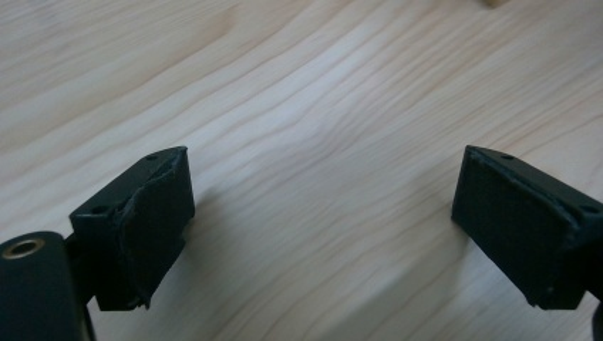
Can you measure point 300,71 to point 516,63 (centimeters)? Roughly 8.8 centimeters in a straight line.
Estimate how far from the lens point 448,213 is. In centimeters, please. 9.8 centimeters or so.
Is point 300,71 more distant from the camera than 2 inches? yes
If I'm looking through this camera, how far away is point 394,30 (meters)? About 0.131 meters.
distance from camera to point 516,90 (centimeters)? The depth is 11.8 centimeters.
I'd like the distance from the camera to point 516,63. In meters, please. Estimated at 0.124 meters.
